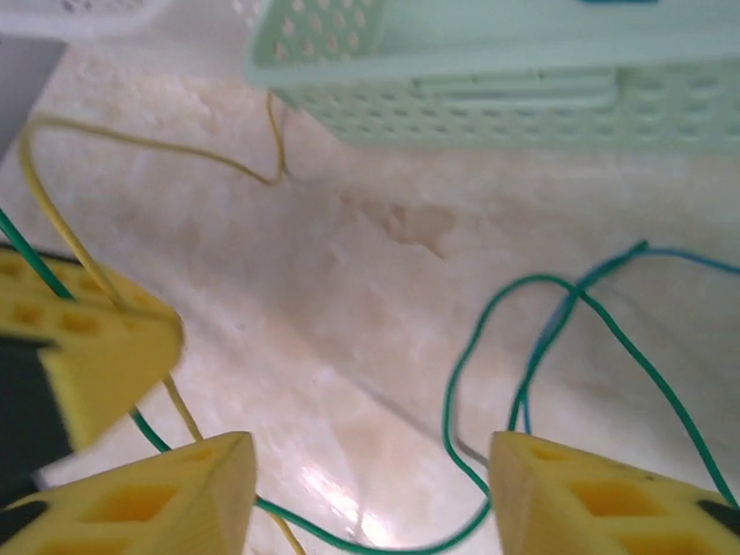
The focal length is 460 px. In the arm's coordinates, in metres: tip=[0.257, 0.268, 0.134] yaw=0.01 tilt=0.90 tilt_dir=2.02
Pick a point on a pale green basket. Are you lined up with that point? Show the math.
Pale green basket: at (546, 74)
Going straight down, the gripper lands at: (504, 447)
Gap right in the picture ≈ 0.042 m
Gap up in the picture ≈ 0.119 m
Picture right, in the arm's axes = (cos(yaw), sin(yaw)) = (cos(0.01), sin(0.01)) = (1.000, 0.010)
Picture up, in the arm's axes = (-sin(yaw), cos(yaw)) = (-0.010, 1.000)
Move = gap right × picture right + gap up × picture up = 0.042 × (1.000, 0.010) + 0.119 × (-0.010, 1.000) = (0.041, 0.119) m
New position = tip + move = (0.257, 0.268) + (0.041, 0.119) = (0.298, 0.387) m
Length of the move = √(0.041² + 0.119²) = 0.126 m
Lined up (within 0.02 m)? 0.126 ≥ 0.02, so no
